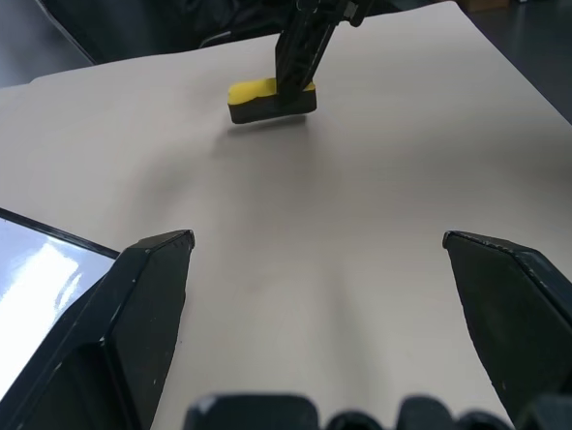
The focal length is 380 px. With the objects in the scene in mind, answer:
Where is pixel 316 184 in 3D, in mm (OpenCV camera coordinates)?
(23, -23, 283)

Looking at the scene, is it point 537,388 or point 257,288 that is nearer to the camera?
point 537,388

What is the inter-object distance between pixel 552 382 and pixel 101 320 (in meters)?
0.07

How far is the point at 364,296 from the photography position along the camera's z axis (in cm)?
20.2

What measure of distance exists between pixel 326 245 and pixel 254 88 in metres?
0.17

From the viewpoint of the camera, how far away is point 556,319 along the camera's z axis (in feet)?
0.20

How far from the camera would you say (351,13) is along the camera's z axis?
25.9cm

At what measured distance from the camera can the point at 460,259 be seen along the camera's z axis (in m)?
0.10

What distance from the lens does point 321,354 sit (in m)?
0.18

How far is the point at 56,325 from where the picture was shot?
6.1 centimetres

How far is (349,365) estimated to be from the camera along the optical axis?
176 mm

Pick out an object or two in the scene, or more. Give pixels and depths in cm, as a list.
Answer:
- eraser (264, 97): 32.3 cm

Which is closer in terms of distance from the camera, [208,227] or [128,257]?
[128,257]

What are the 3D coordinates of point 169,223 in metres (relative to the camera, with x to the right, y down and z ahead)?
(-0.086, 0.006, 0.281)

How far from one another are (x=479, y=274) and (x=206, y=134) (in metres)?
0.32

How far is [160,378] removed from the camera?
0.08 meters

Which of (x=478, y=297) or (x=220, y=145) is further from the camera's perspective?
(x=220, y=145)

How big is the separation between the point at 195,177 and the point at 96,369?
0.27m
